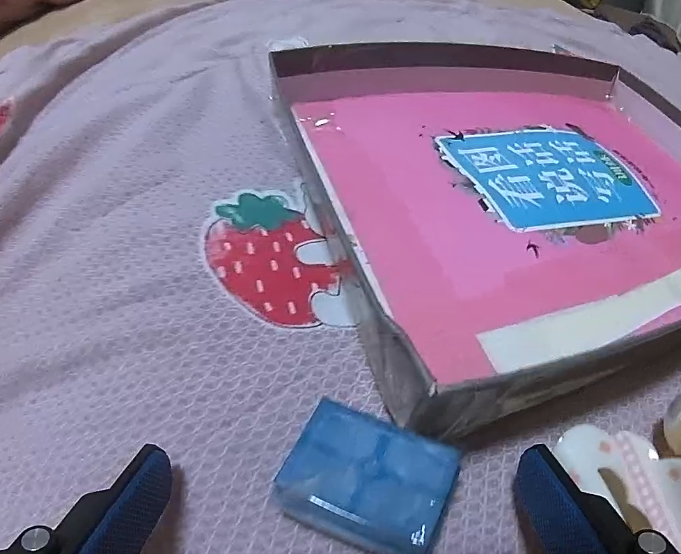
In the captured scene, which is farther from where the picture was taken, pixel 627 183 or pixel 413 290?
pixel 627 183

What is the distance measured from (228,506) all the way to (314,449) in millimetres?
33

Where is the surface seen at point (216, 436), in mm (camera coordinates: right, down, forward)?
(-37, 47, 119)

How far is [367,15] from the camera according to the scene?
38.4 cm

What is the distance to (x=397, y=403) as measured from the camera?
4.42 inches

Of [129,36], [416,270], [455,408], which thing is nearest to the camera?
[455,408]

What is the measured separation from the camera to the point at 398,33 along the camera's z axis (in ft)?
1.137

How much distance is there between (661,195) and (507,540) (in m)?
0.236

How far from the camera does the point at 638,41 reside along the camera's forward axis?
534 mm

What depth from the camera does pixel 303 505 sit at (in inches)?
3.66

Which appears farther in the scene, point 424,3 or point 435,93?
point 424,3

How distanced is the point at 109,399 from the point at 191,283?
0.053 meters

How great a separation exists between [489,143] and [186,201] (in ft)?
0.548

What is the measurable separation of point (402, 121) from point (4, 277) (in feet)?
0.746

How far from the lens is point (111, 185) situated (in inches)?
7.36

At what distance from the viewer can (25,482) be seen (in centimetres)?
10.2

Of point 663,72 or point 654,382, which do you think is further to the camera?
point 663,72

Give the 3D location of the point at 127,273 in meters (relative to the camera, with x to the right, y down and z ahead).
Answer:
(-0.084, -0.003, 0.155)

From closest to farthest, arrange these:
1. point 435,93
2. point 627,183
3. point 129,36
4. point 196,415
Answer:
point 196,415 → point 627,183 → point 435,93 → point 129,36

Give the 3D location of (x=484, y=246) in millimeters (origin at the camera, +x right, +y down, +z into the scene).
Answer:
(61, -14, 174)

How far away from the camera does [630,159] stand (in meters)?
0.240

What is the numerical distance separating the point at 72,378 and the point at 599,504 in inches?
6.43

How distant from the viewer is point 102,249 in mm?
162
